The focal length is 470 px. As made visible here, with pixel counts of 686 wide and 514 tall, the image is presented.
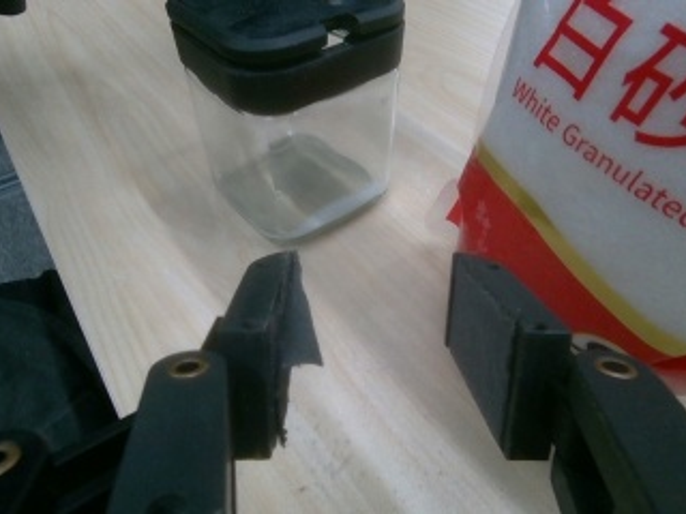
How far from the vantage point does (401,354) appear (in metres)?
0.175

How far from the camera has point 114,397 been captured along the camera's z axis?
0.161 metres

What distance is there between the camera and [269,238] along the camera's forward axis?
21.1 cm

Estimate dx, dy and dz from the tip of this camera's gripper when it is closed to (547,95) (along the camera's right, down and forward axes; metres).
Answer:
(0.045, -0.047, 0.005)

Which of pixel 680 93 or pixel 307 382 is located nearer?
pixel 680 93

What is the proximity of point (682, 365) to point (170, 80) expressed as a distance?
312 mm

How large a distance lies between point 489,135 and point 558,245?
0.125 feet

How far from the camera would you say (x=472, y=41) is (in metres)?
0.348

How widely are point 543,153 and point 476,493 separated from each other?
103mm

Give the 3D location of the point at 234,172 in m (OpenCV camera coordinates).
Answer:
(-0.046, -0.036, 0.197)

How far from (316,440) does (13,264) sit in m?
1.163

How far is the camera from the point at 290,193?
189 mm

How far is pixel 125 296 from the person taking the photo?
19.0 cm

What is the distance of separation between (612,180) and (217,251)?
15.5cm

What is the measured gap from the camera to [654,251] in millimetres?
107

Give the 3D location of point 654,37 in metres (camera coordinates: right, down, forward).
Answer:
(0.062, -0.044, 0.094)

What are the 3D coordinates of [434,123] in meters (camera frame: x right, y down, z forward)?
(0.054, -0.079, 0.277)

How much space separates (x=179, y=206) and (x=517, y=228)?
0.159 m

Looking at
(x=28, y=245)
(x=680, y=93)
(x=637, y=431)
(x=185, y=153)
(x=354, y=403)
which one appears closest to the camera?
(x=637, y=431)

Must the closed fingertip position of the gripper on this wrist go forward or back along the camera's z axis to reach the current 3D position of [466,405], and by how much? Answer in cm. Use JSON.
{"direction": "forward", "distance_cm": 4.9}

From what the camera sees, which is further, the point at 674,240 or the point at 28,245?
the point at 28,245

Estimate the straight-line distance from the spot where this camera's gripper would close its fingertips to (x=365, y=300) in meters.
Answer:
0.079

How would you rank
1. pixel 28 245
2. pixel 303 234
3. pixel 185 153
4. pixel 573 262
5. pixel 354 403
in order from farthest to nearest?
pixel 28 245, pixel 185 153, pixel 303 234, pixel 354 403, pixel 573 262

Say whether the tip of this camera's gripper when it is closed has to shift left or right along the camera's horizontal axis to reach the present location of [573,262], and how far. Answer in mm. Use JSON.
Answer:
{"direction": "right", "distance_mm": 56}

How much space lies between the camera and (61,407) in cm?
25.2

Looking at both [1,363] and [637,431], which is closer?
[637,431]

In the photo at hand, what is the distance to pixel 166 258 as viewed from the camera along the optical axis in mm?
205
